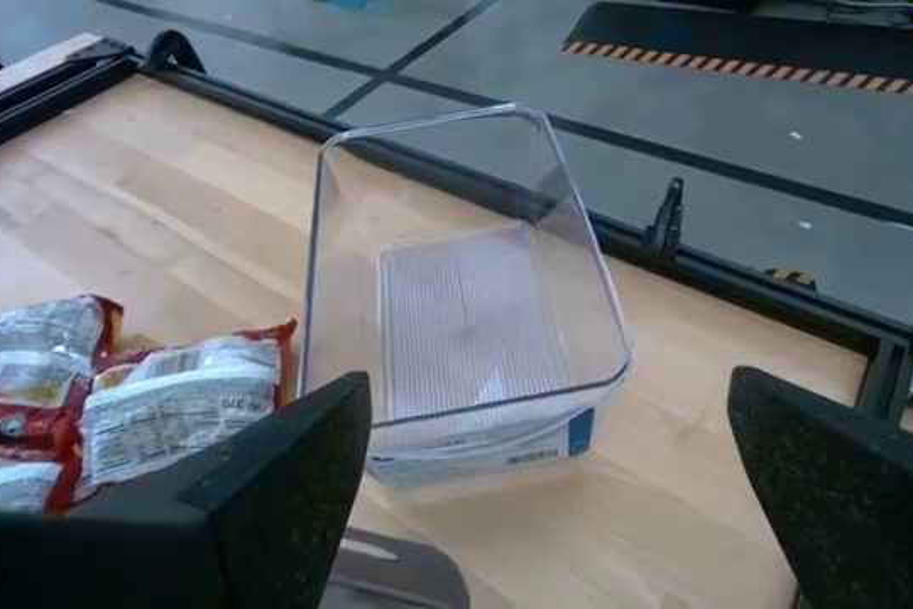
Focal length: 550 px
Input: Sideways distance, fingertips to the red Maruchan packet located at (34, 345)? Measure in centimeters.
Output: Left: 31.9cm.
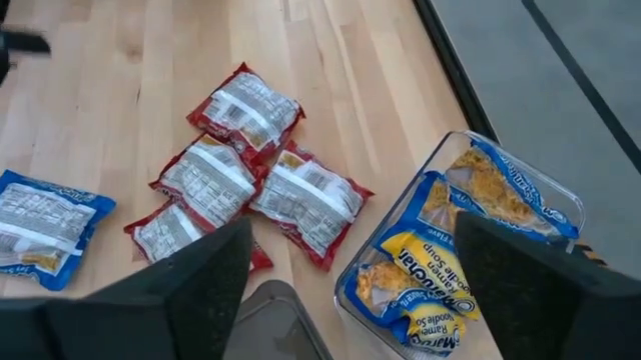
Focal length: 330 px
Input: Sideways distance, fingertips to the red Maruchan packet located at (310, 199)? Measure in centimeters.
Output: Left: 2.2cm.
